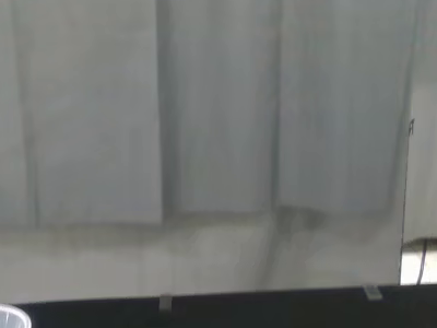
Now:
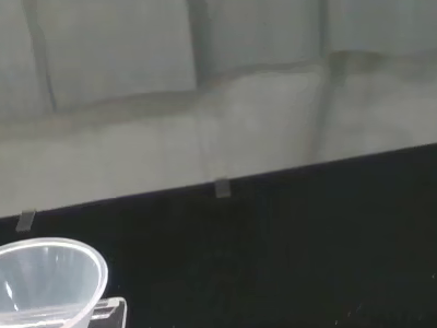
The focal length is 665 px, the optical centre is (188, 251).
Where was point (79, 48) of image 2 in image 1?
[69, 176]
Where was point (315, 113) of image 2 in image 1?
[264, 254]
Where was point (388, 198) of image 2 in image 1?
[296, 327]
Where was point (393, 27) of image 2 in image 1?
[332, 193]
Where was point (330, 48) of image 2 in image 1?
[279, 203]
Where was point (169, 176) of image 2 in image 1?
[133, 293]
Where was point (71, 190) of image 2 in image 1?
[44, 295]
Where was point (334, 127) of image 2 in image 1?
[280, 268]
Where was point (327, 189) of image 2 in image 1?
[249, 314]
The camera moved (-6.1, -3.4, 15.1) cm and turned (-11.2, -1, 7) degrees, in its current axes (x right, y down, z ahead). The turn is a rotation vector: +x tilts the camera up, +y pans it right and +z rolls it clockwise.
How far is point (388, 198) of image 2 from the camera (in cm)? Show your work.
Same point in image 1: (296, 327)
Lens distortion: small
Without the rotation = (296, 327) rotated by (11.2, 1, -7) degrees = (308, 182)
Parallax in x = 308 − 388 = -80 px
Pixels from centre = 308 − 188 = 120 px
Depth = (focal length × move right − pixels from centre × move ahead) / parallax = (665 × (-6.1) − 120 × 15.1) / (-80) = (-4056.5 − 1812) / (-80) = -5868.5 / (-80) = 73.4 cm
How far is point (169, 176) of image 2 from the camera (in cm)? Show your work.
Same point in image 1: (133, 293)
Lens distortion: small
Without the rotation = (133, 293) rotated by (11.2, 1, -7) degrees = (142, 169)
Parallax in x = 142 − 169 = -27 px
Pixels from centre = 142 − 188 = -46 px
Depth = (focal length × move right − pixels from centre × move ahead) / parallax = (665 × (-6.1) − (-46) × 15.1) / (-27) = (-4056.5 − (-694.6)) / (-27) = -3361.9 / (-27) = 124.5 cm
